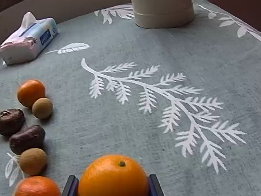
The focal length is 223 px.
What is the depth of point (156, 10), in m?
0.366
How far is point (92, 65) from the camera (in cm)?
33.2
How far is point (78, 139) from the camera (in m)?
0.234
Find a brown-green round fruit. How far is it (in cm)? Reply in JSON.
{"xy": [33, 161], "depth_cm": 20.4}
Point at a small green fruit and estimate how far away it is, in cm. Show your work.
Location: (42, 107)
Edges: (35, 116), (51, 100)
Size in the image = sqrt((51 - 35)^2 + (116 - 100)^2) = 23 px
Actual size: about 2.8 cm
Depth = focal length * actual size / size in the image = 223 * 2.8 / 23 = 27.1 cm
